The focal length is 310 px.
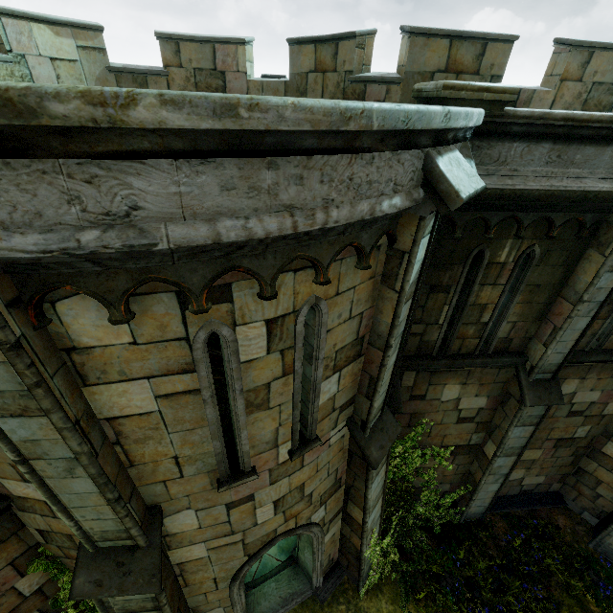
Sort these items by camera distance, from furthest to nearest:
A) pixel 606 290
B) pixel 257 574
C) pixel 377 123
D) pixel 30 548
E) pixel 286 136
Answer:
pixel 257 574 → pixel 606 290 → pixel 30 548 → pixel 377 123 → pixel 286 136

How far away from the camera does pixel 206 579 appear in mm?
5293

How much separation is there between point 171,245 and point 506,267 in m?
5.77

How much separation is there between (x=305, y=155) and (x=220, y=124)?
0.55m

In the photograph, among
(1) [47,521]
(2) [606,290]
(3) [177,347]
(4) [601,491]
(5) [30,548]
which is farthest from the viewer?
(4) [601,491]

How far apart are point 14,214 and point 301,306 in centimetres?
213

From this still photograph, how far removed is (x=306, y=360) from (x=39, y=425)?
2531 mm

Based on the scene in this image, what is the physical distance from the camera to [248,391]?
3326 mm

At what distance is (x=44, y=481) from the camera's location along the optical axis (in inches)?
115

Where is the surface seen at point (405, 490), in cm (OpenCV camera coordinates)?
(279, 520, 864)

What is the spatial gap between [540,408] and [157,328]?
819 cm

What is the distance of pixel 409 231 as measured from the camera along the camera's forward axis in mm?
3352

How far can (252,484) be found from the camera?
4.38 meters

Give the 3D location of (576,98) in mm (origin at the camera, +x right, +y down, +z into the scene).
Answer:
(6416, -4957, 7293)

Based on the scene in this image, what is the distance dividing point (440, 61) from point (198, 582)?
11.2m

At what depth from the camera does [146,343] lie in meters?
2.60

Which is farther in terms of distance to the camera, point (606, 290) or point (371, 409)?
point (606, 290)

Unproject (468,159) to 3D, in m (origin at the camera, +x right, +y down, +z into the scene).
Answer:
(2.05, -1.86, 3.88)

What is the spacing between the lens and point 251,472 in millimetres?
4074

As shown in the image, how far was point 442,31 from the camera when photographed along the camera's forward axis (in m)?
6.31

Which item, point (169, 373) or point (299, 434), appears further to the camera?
point (299, 434)

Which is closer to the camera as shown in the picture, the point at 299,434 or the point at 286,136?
the point at 286,136

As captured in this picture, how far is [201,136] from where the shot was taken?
1636mm
